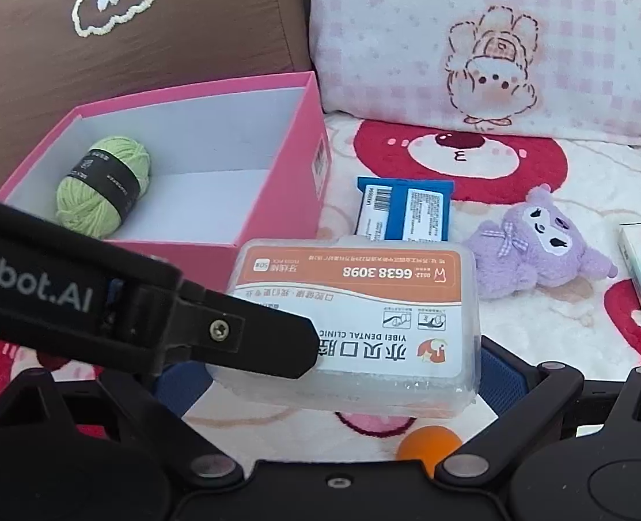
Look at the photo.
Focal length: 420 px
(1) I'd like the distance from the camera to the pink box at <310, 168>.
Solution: Looks like 33.4cm.
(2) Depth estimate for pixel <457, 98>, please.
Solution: 40.7cm or so.
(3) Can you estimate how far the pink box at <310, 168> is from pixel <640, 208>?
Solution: Estimated: 30.3cm.
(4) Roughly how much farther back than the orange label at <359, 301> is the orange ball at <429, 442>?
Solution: 7.9cm.
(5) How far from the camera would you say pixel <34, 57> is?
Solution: Its depth is about 42.7cm.
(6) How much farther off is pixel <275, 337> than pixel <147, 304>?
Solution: Looks like 3.9cm.
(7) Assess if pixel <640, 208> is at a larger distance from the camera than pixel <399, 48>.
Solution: No.
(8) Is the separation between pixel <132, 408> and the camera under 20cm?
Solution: Yes.
